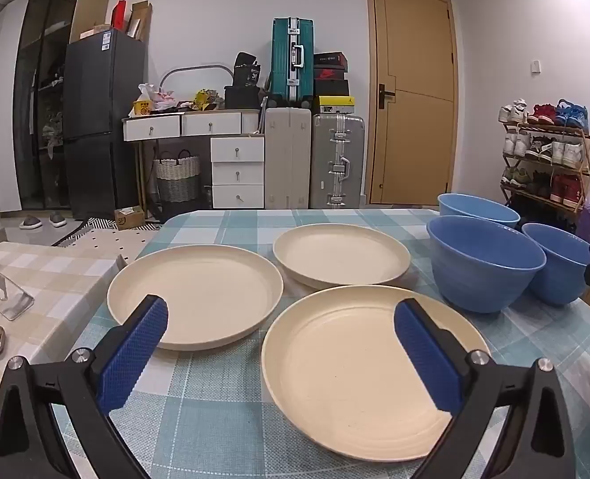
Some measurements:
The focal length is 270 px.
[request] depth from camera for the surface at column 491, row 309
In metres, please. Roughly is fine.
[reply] 0.29 m
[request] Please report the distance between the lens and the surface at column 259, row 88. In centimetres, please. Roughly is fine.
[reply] 195 cm
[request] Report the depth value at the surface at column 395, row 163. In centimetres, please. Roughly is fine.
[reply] 270 cm
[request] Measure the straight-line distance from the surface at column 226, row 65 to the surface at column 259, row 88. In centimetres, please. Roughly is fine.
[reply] 54 cm
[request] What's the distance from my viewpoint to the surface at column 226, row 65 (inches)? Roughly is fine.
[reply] 82 in
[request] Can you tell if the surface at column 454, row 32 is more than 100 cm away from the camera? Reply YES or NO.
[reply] YES
